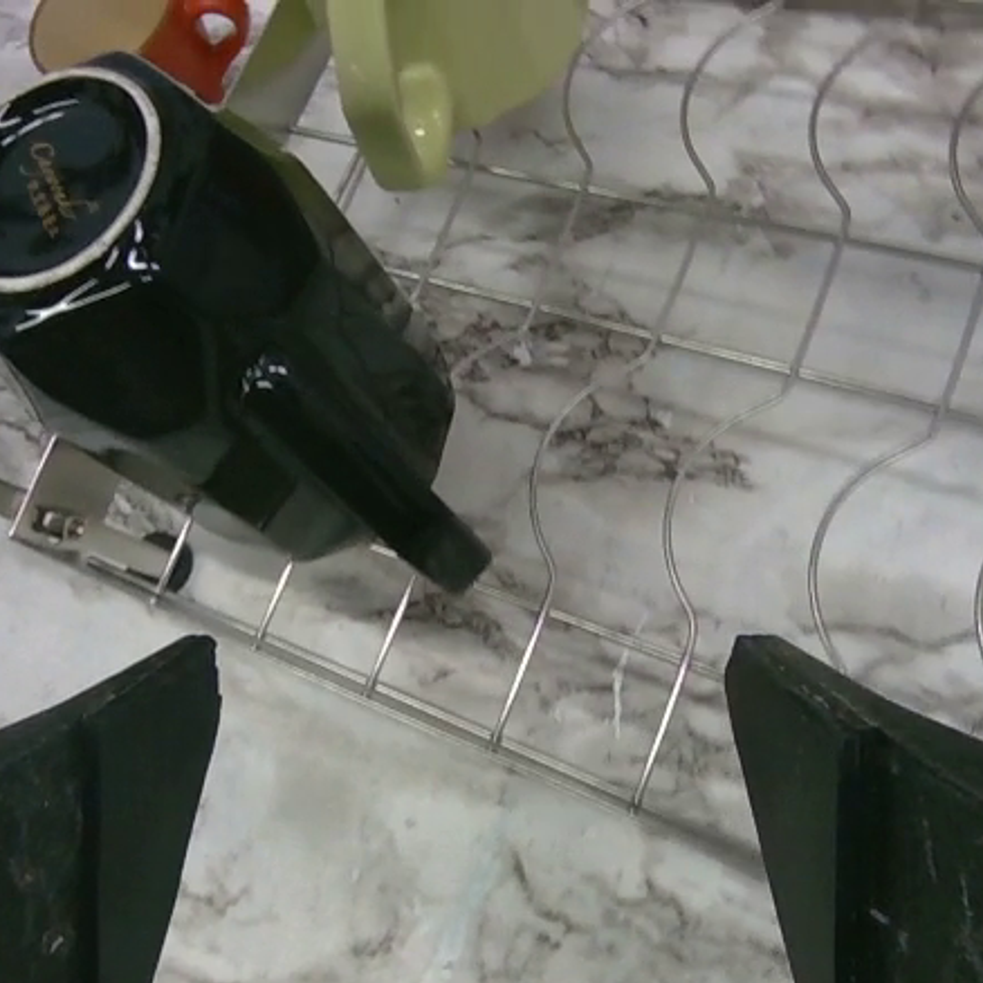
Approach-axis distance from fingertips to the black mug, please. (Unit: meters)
0.053m

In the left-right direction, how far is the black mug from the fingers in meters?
0.052m left

